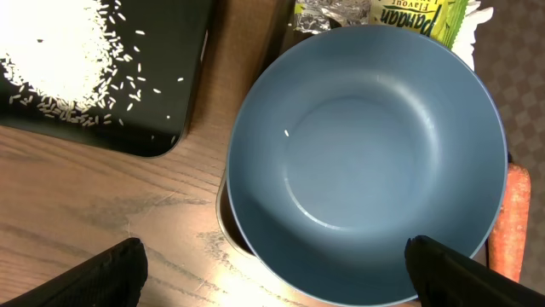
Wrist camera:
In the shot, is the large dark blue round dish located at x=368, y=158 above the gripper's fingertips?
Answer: yes
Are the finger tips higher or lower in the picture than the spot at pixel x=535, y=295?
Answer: higher
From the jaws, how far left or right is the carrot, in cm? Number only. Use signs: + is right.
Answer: +19.7
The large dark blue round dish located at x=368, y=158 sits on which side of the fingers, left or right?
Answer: right
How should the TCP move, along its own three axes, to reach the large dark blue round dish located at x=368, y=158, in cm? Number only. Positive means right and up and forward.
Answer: +8.2, -3.7, +14.5
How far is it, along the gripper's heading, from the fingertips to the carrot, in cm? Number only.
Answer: 10.7
